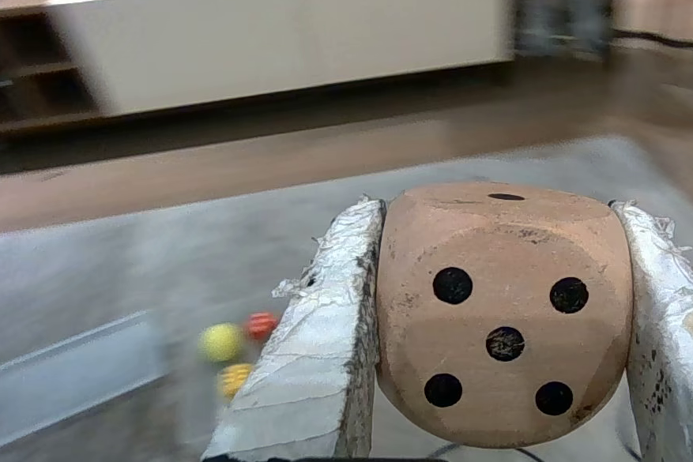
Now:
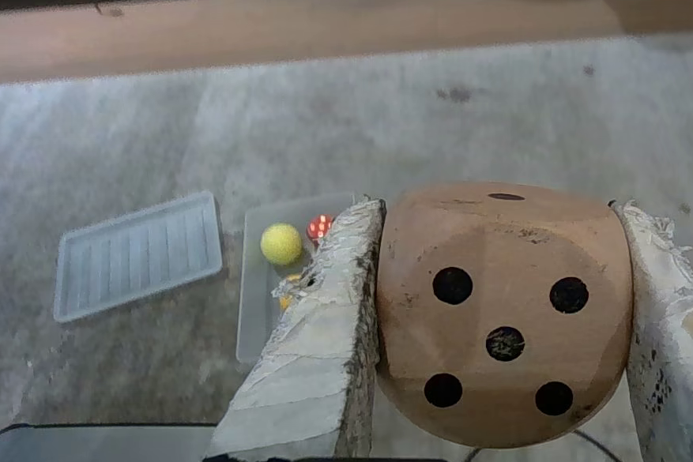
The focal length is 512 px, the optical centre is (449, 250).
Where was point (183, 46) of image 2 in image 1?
[120, 196]
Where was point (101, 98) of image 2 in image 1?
[37, 245]
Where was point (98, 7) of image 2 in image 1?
[33, 174]
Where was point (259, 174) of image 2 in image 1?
[196, 290]
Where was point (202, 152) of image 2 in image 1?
[140, 279]
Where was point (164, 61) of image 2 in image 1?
[102, 209]
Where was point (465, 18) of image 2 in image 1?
[374, 151]
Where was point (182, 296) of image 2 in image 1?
[121, 406]
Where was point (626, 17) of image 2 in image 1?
[505, 138]
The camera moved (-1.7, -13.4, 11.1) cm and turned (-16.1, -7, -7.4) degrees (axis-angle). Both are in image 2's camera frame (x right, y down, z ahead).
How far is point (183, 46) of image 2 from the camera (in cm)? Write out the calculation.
Same point in image 1: (120, 196)
Lens distortion: small
Corrected for the turn = (120, 196) rotated by (16.1, 7, 7.4) degrees = (199, 11)
Parallax in y = 11 - 46 = -35 px
Pixels from centre = 11 - 250 = -239 px
Depth = (focal length × move down - pixels from centre × move ahead) / parallax = (512 × (-13.4) - (-239) × 11.1) / (-35) = (-6860.8 - (-2652.9)) / (-35) = -4207.9 / (-35) = 120.2 cm
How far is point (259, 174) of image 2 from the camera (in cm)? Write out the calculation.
Same point in image 1: (196, 290)
Lens distortion: small
Corrected for the turn = (196, 290) rotated by (16.1, 7, 7.4) degrees = (271, 118)
Parallax in y = 118 - 174 = -56 px
Pixels from centre = 118 - 250 = -132 px
Depth = (focal length × move down - pixels from centre × move ahead) / parallax = (512 × (-13.4) - (-132) × 11.1) / (-56) = (-6860.8 - (-1465.2)) / (-56) = -5395.6 / (-56) = 96.4 cm
